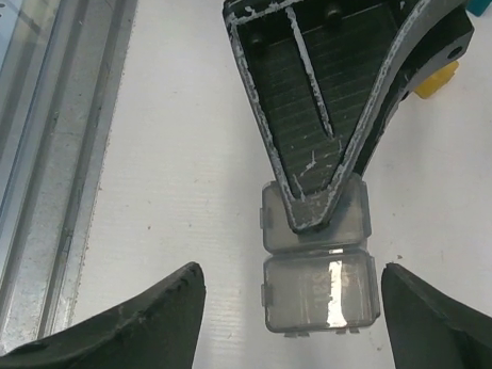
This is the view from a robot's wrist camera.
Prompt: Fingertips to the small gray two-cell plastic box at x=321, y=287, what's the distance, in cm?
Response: roughly 1.2 cm

